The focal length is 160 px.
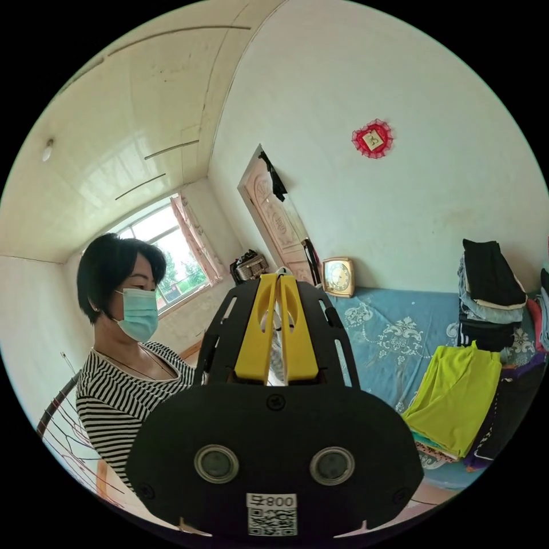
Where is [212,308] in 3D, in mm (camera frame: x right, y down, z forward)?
(-1502, 688, 3575)

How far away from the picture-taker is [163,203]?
10.812 feet

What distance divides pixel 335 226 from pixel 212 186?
3.582m

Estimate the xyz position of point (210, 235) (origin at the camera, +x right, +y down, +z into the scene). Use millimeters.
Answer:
(-1570, -1052, 3586)

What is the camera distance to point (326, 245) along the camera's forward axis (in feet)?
5.399

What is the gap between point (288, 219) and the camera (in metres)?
2.050

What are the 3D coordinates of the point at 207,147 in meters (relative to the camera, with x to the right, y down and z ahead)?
(-1.380, -2.628, 2.405)

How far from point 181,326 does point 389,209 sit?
418.0cm

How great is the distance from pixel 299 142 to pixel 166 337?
4.344m

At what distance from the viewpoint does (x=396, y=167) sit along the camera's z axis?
0.703m

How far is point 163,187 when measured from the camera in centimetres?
287.3

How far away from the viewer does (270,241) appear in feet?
9.267

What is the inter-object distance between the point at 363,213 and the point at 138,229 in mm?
4819

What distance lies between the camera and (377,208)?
986 millimetres

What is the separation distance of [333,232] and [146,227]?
4.404 m

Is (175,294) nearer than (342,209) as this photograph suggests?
No

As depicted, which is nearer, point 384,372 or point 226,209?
point 384,372

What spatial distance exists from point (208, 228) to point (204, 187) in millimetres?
1130

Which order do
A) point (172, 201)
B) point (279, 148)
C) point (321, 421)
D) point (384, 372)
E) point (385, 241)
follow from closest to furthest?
point (321, 421)
point (384, 372)
point (385, 241)
point (279, 148)
point (172, 201)

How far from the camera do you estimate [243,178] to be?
232.9cm

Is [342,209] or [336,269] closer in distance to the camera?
[342,209]

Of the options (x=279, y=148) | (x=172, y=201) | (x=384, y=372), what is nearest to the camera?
(x=384, y=372)

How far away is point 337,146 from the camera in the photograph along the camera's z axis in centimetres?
92.8
